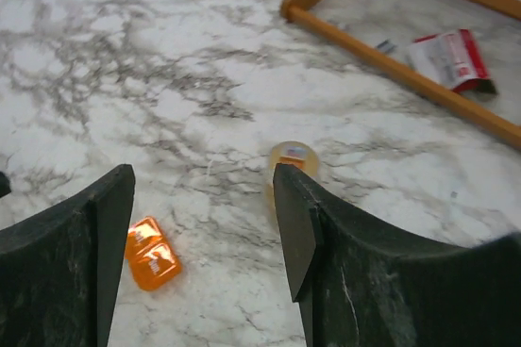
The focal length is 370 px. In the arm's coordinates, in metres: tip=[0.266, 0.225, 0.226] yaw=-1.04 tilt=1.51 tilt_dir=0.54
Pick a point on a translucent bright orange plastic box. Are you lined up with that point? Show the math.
Translucent bright orange plastic box: pixel (155, 264)
Spot straight below the gripper: (250, 290)
Error right in the picture: about -0.080 m
Error up in the picture: about 0.020 m
Picture right, in the arm's axes = (cos(yaw), sin(yaw)) = (cos(-1.04), sin(-1.04)) = (0.506, -0.862)
Picture up, in the arm's axes = (-sin(yaw), cos(yaw)) = (0.862, 0.506)
Move = error right * picture right + error up * picture up = -0.080 * (0.506, -0.862) + 0.020 * (0.862, 0.506) = (-0.023, 0.079) m
Goal = tip + move = (0.266, 0.225) + (-0.023, 0.079) = (0.243, 0.304) m
Length of the move = sqrt((-0.023)^2 + 0.079^2) = 0.082 m
Lined up (within 0.02 m)? 0.082 >= 0.02, so no
